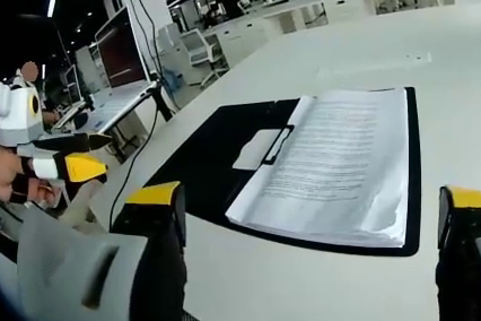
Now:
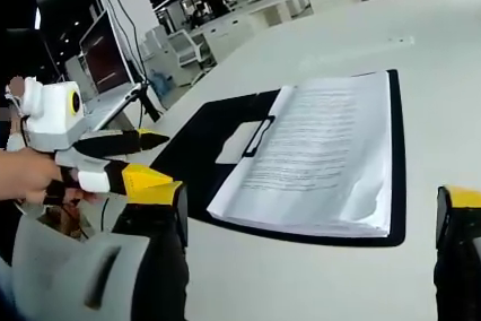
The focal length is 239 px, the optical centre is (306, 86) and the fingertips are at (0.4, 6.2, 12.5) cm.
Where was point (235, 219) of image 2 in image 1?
[254, 225]
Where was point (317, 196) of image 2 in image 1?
[338, 206]
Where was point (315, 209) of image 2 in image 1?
[336, 219]
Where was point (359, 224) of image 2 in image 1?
[378, 234]
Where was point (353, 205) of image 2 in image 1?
[374, 216]
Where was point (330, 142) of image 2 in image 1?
[350, 155]
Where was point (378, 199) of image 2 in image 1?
[397, 212]
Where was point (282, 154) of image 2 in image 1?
[302, 164]
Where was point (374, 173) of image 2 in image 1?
[393, 187]
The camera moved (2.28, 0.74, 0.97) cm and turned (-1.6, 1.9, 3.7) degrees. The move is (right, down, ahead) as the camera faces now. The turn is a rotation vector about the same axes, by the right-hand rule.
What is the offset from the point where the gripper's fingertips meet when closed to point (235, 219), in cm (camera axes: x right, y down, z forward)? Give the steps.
In image 1: (254, 225)
Lens distortion: too large to triangulate
Estimated depth ~ 23.6 cm
Right of the camera ~ -8.2 cm
Down from the camera ~ 15.3 cm
Offset = (right, down, depth) - fingertips = (-8.2, 15.3, 23.6) - (0.4, 6.2, 12.5) = (-8.6, 9.1, 11.1) cm
Would closing now pinch that exact spot? no
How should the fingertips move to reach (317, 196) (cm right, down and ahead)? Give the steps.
In image 1: (338, 206)
Lens distortion: too large to triangulate
Estimated depth ~ 22.9 cm
Right of the camera ~ 1.1 cm
Down from the camera ~ 11.3 cm
Offset = (right, down, depth) - fingertips = (1.1, 11.3, 22.9) - (0.4, 6.2, 12.5) = (0.7, 5.1, 10.4) cm
Would closing now pinch that exact spot? no
